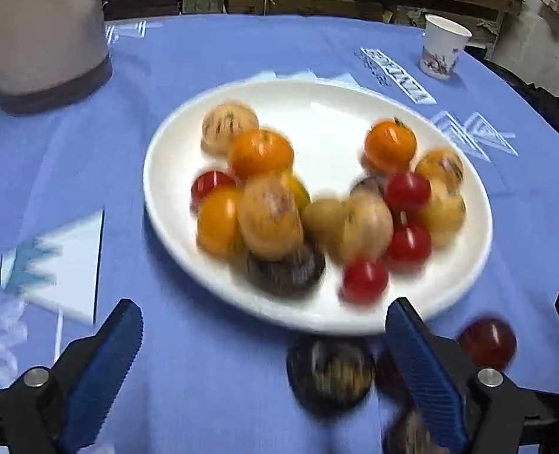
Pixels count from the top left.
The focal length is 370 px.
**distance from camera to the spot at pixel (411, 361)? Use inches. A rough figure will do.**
3 inches.

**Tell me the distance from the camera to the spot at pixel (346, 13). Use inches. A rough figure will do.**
49 inches.

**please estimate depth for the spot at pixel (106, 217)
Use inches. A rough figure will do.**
10 inches.

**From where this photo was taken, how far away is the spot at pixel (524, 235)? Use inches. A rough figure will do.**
11 inches.

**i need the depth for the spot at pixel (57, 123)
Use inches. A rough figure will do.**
13 inches.

